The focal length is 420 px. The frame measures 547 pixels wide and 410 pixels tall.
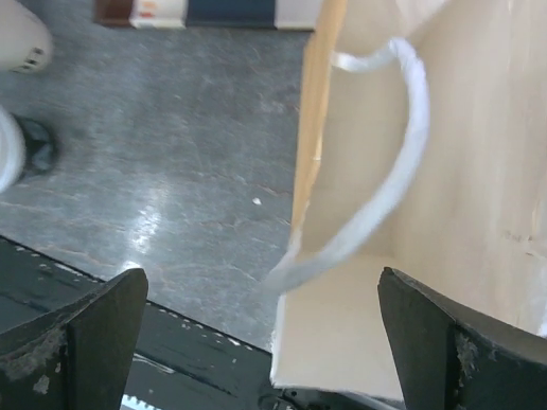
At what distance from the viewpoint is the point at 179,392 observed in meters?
0.462

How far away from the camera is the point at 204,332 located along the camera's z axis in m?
0.457

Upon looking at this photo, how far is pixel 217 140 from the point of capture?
1.432 feet

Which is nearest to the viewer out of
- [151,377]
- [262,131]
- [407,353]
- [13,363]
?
[13,363]

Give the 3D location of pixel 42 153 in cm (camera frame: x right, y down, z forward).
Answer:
(-23.0, -5.2, 40.9)

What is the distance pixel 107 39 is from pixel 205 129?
13.8 centimetres

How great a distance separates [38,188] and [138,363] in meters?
0.226

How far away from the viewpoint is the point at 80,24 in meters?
0.433

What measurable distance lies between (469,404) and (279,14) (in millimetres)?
407

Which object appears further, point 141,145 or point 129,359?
point 141,145

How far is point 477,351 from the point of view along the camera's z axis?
0.081 m

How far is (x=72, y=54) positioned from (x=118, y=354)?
0.412 m

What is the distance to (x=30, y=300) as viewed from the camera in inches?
18.27

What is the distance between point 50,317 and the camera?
3.82 inches

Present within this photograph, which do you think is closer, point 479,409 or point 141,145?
point 479,409

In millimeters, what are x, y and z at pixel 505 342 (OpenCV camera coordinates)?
(45, 27, 80)

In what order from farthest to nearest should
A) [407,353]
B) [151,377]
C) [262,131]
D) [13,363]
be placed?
[151,377], [262,131], [407,353], [13,363]

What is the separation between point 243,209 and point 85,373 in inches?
13.68

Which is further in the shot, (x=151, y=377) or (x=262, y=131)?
(x=151, y=377)

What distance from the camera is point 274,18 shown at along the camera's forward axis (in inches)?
16.44

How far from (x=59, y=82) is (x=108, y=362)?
41.5 centimetres

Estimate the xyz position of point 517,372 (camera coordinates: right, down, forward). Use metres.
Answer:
(0.041, 0.028, 0.068)

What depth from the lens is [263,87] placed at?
0.428m
